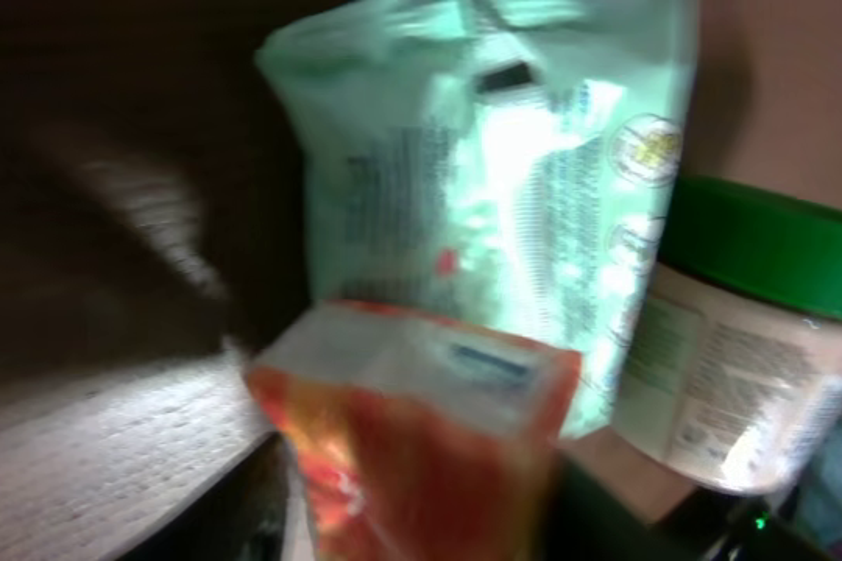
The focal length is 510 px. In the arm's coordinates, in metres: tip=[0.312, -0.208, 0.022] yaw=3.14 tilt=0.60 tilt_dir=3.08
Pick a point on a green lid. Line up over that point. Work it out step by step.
Green lid: at (788, 250)
Spot straight below the gripper: (318, 369)
Error right in the image ≈ 0.110 m
Error up in the image ≈ 0.022 m
Image right, in the arm's axes = (cos(yaw), sin(yaw)) = (cos(3.14), sin(3.14)) = (-1.000, 0.002)
Image up, in the arm's axes = (-sin(yaw), cos(yaw)) = (-0.002, -1.000)
Move = error right × image right + error up × image up = 0.110 × (-1.000, 0.002) + 0.022 × (-0.002, -1.000) = (-0.110, -0.022) m
Goal = tip + move = (0.312, -0.208) + (-0.110, -0.022) = (0.202, -0.230) m
Length of the move = √((-0.110)² + (-0.022)²) = 0.112 m
Lined up already (within 0.02 m)? 0.112 ≥ 0.02, so no
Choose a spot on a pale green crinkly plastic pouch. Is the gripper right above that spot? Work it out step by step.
Pale green crinkly plastic pouch: at (485, 111)
Spot straight below the gripper: (318, 369)
Error right in the image ≈ 0.023 m
Error up in the image ≈ 0.060 m
Image right, in the arm's axes = (cos(yaw), sin(yaw)) = (cos(3.14), sin(3.14)) = (-1.000, 0.002)
Image up, in the arm's axes = (-sin(yaw), cos(yaw)) = (-0.002, -1.000)
Move = error right × image right + error up × image up = 0.023 × (-1.000, 0.002) + 0.060 × (-0.002, -1.000) = (-0.023, -0.060) m
Goal = tip + move = (0.312, -0.208) + (-0.023, -0.060) = (0.289, -0.268) m
Length of the move = √((-0.023)² + (-0.060)²) = 0.064 m
Lined up (within 0.02 m)? 0.064 ≥ 0.02, so no
